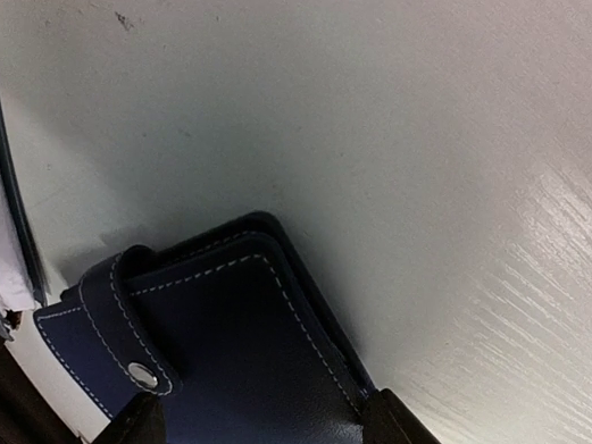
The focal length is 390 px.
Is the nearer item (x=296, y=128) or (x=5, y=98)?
(x=296, y=128)

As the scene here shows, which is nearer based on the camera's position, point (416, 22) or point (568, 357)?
point (416, 22)

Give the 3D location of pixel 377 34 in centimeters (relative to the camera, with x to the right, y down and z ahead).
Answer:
(1.5, -3.3, 6.2)

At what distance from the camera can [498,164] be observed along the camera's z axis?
0.066 m

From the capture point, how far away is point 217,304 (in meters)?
0.088

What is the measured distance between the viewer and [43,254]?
136 mm

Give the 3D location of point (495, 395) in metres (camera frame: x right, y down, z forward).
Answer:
(0.057, 0.049, 0.093)

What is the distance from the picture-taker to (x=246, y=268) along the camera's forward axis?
8.1 cm

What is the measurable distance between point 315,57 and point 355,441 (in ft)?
0.336

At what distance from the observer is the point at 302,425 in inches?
4.11

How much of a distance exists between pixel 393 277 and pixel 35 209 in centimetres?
12.5

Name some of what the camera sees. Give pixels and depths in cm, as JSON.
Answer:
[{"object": "wallet", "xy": [231, 348], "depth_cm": 9.4}]

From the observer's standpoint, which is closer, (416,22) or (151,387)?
(416,22)

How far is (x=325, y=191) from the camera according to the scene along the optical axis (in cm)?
8.1

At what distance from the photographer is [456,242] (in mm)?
77

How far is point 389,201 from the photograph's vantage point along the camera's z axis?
0.254 ft

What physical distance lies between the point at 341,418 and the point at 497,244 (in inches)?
2.44

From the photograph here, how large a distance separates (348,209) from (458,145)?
0.026 m
